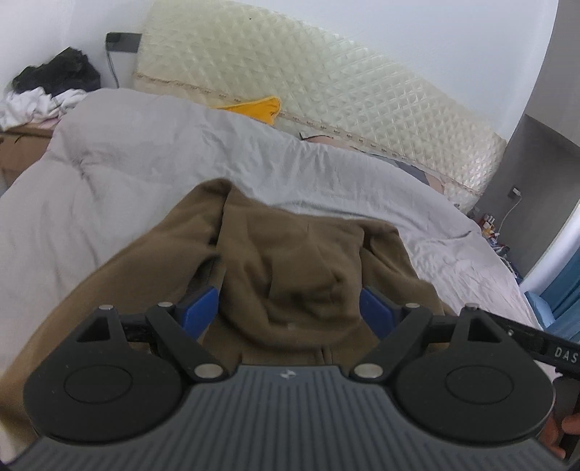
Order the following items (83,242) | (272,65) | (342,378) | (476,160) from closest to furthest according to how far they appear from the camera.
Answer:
1. (342,378)
2. (83,242)
3. (272,65)
4. (476,160)

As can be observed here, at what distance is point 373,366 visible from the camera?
6.5 centimetres

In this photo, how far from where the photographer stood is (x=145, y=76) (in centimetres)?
82.9

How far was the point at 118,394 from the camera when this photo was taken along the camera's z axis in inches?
1.85

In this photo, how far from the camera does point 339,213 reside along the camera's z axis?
77.3cm

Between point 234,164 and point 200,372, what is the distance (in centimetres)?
69.3

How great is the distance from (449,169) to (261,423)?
1581 millimetres

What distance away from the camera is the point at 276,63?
0.896 meters

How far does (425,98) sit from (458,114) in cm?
24.8

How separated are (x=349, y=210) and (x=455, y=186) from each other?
0.996 metres

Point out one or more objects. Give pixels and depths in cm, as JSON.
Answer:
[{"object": "quilted headboard", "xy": [326, 80], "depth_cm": 96.2}, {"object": "grey bedcover", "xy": [145, 163], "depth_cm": 59.3}, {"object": "brown hooded garment", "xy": [290, 268], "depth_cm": 40.8}]

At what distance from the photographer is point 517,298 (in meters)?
0.824

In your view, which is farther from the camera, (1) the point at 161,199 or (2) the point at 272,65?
(2) the point at 272,65

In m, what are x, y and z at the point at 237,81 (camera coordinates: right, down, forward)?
(-0.202, -0.583, 0.912)

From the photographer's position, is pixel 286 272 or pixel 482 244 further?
pixel 482 244

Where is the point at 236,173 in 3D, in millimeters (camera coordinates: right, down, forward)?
(-141, -164, 697)

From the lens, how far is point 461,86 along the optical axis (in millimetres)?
1069

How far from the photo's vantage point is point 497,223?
159.6 centimetres
